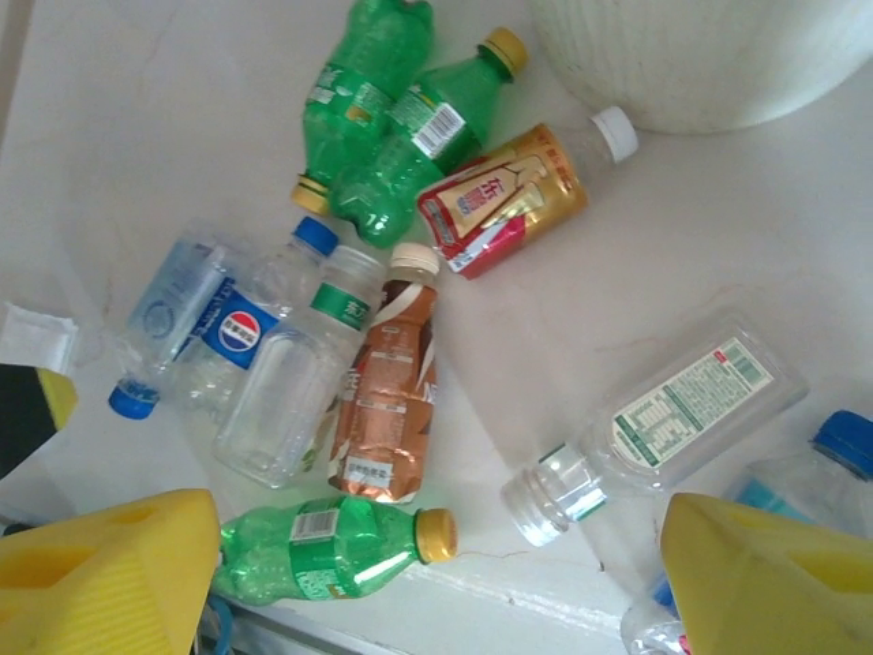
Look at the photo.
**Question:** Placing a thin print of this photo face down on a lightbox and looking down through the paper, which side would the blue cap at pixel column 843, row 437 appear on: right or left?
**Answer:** left

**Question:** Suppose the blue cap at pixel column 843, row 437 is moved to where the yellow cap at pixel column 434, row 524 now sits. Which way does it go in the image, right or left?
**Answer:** left

